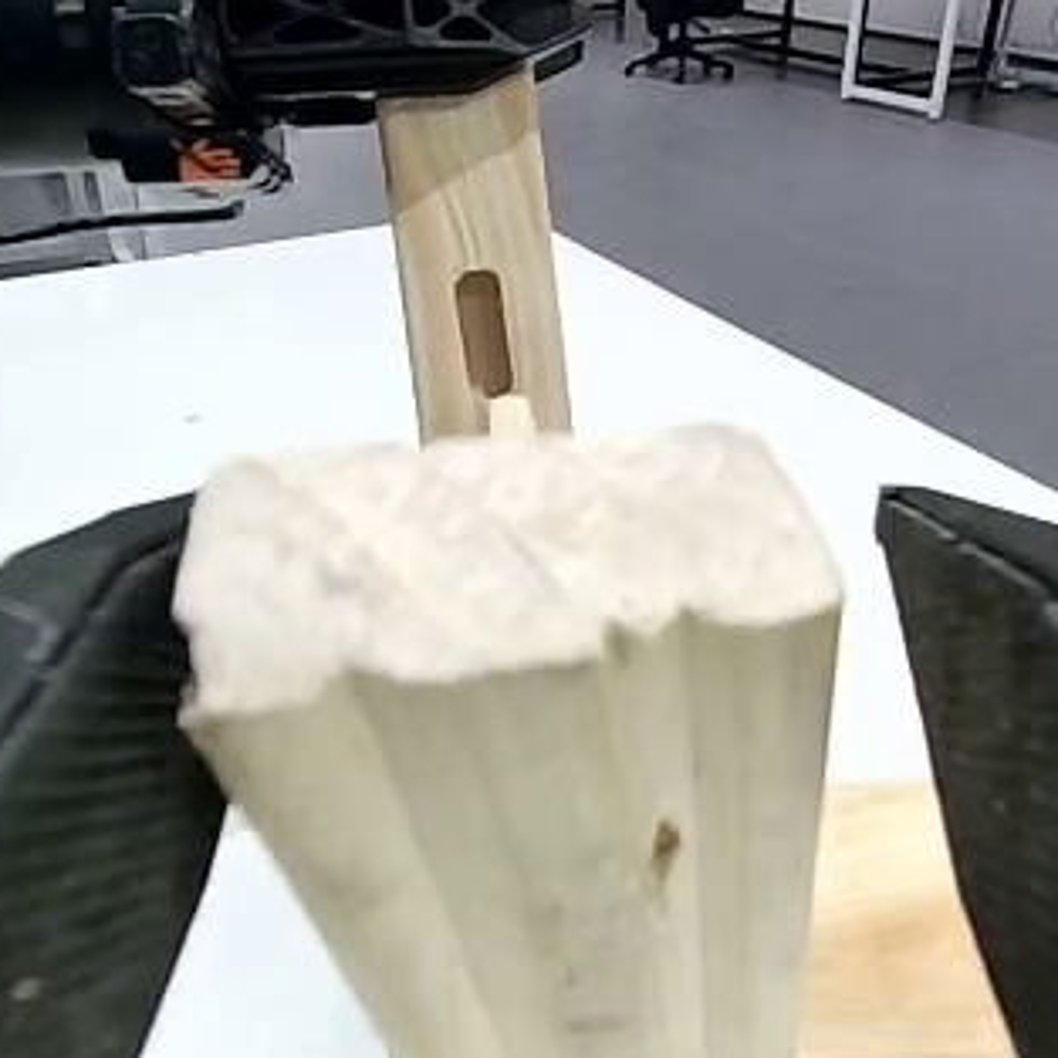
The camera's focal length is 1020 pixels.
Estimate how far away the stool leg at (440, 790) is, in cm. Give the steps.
Physical size ~ 5.1 cm
Opposite edges: (213, 771), (819, 823)
Size in the image = sqrt((819 - 213)**2 + (823 - 771)**2) = 608 px
Distance from the camera = focal length * physical size / size in the image = 1020 * 5.1 / 608 = 8.6 cm
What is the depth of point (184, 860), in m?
0.07
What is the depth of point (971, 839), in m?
0.08
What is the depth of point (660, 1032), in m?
0.10
